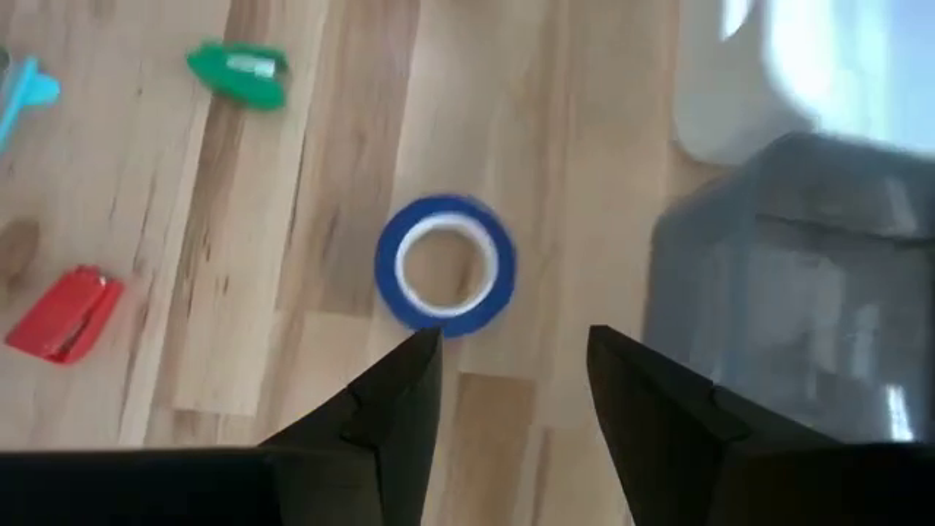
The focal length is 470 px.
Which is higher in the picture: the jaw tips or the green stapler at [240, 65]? The green stapler at [240, 65]
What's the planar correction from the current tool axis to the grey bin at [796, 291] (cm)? Right 16.0cm, then down 4.5cm
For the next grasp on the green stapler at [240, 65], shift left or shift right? Left
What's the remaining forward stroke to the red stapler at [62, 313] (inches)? 2.8in
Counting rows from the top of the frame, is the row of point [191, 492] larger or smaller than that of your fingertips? Larger
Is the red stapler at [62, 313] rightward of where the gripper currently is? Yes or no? No
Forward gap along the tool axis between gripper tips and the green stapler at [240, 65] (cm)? 12.5cm
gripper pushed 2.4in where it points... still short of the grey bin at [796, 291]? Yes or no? Yes
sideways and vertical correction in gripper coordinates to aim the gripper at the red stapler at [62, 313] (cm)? Left 17.6cm, then down 2.8cm
